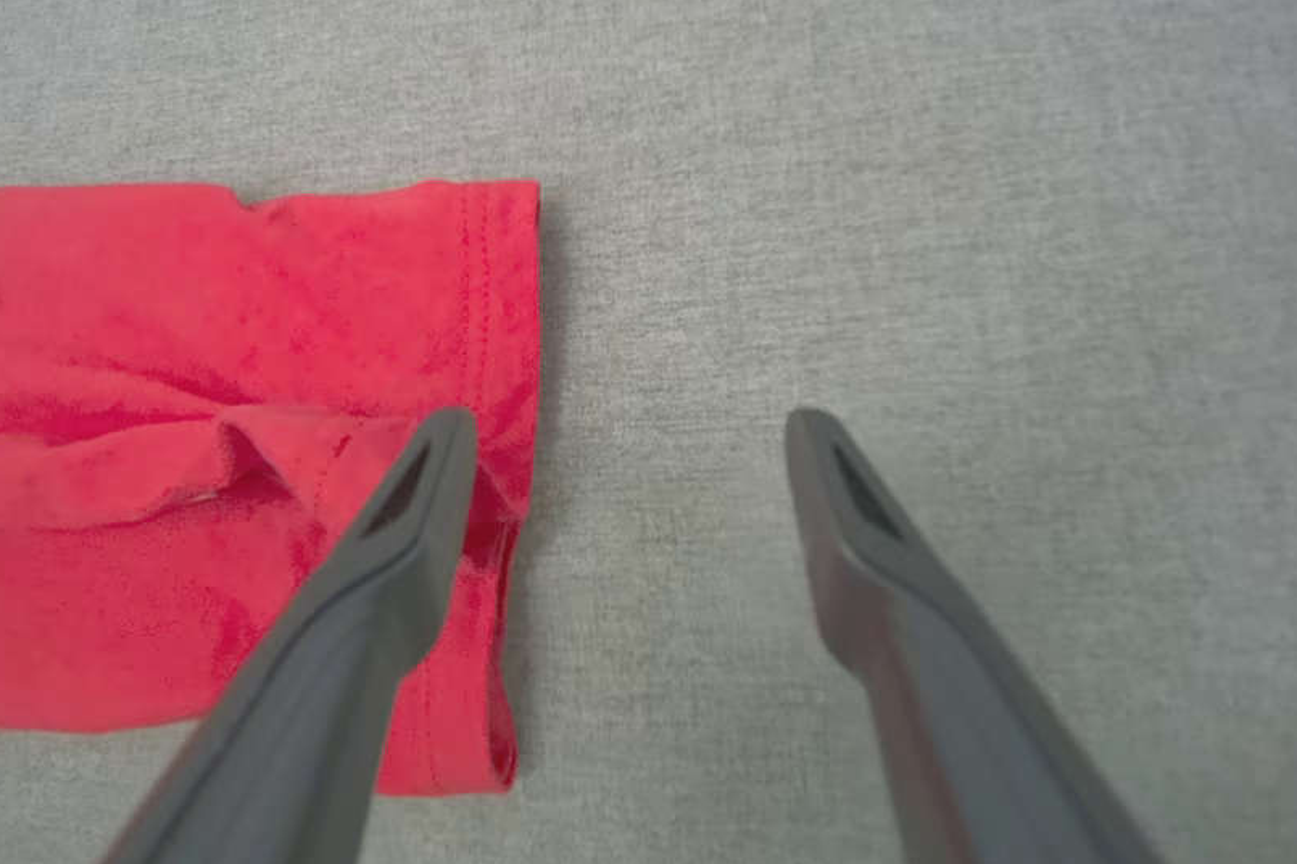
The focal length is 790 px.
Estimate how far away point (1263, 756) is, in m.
0.14
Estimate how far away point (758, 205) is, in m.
0.18
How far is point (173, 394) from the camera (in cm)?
18.5
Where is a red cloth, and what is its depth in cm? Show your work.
Position in the image: (4, 419)
Edges: (65, 189), (65, 729)
Apparent size = 729 - 189 = 540 px
Physical size ~ 13.5 cm
Distance = focal length * physical size / apparent size = 790 * 13.5 / 540 = 19.8 cm
